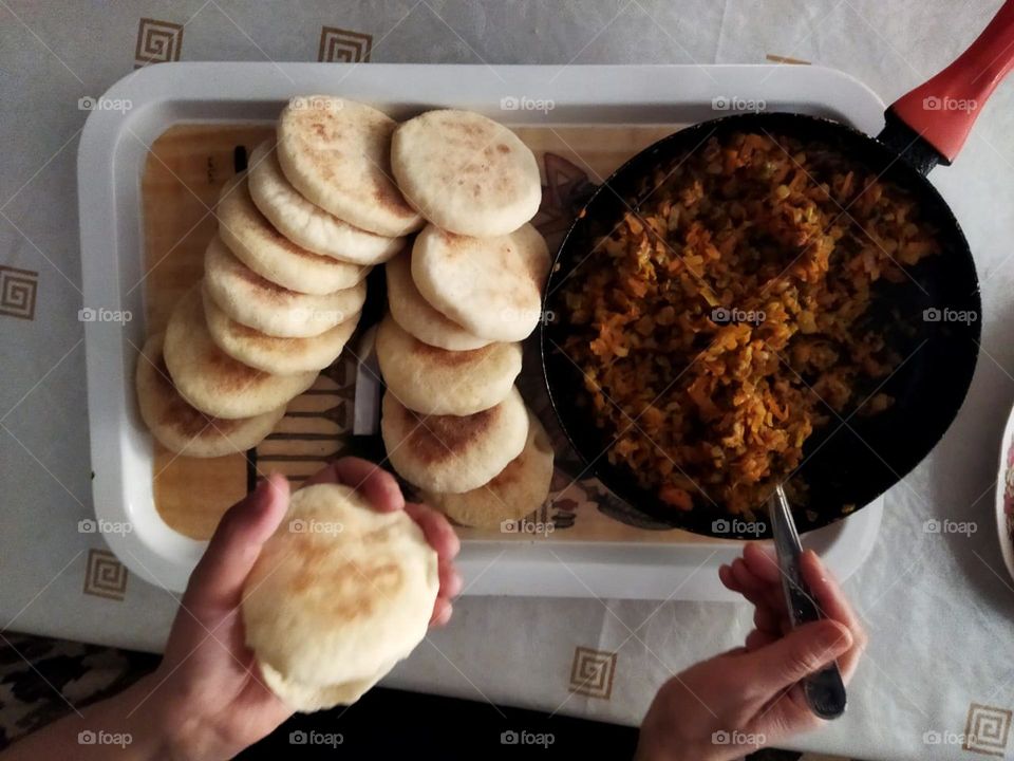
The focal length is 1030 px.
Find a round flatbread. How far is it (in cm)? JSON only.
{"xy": [337, 596], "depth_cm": 50.7}
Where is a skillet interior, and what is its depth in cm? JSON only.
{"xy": [848, 440], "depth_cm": 57.8}
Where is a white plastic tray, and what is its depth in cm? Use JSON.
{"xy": [401, 101], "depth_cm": 59.0}
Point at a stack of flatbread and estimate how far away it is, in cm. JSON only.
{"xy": [465, 319], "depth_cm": 55.2}
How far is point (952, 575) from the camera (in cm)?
66.5
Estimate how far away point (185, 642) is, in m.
0.530
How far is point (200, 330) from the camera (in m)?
0.590
